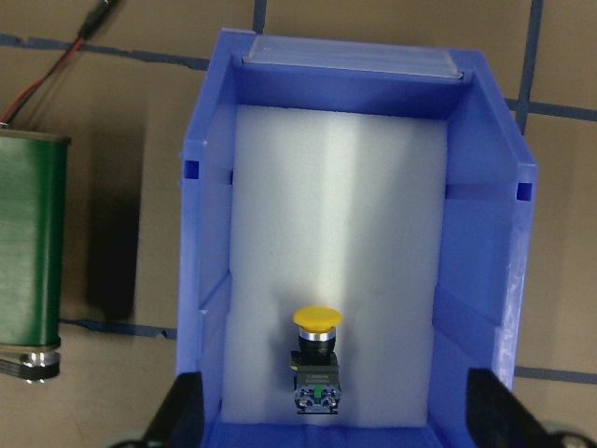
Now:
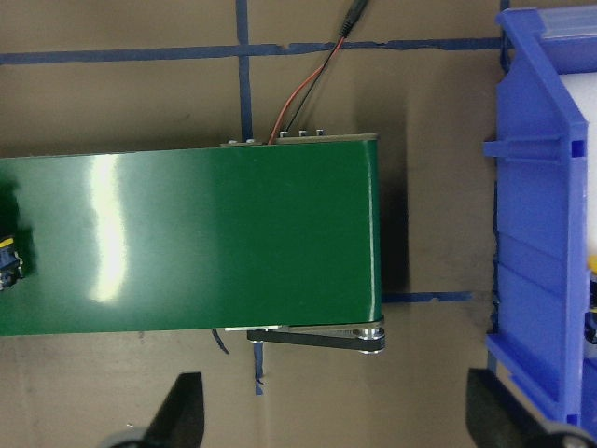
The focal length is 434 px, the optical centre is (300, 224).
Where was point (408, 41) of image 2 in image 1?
[153, 53]
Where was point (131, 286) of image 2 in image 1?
out of view
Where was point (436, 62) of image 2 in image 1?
[181, 79]
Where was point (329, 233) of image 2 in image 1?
out of view
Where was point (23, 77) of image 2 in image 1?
out of view
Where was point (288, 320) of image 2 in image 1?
out of view
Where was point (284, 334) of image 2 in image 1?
out of view
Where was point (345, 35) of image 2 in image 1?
[84, 37]
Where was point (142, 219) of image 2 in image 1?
out of view
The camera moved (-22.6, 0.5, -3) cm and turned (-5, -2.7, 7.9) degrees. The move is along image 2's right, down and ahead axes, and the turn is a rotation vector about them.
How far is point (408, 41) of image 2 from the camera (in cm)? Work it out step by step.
Same point in image 1: (153, 53)
Lens distortion: small
With the camera's turn undone = (153, 53) rotated by (5, 2.7, -7.9) degrees = (145, 32)
Shift in x = 145 − 408 = -263 px
Pixels from centre = 145 − 300 = -155 px
Depth = (focal length × move right − pixels from centre × move ahead) / shift = (434 × (-22.6) − (-155) × (-3)) / (-263) = (-9808.4 − 465) / (-263) = -10273.4 / (-263) = 39.1 cm
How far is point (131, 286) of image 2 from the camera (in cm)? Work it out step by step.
Same point in image 1: out of view, so can't triangulate
Depth ≈ 36.1 cm
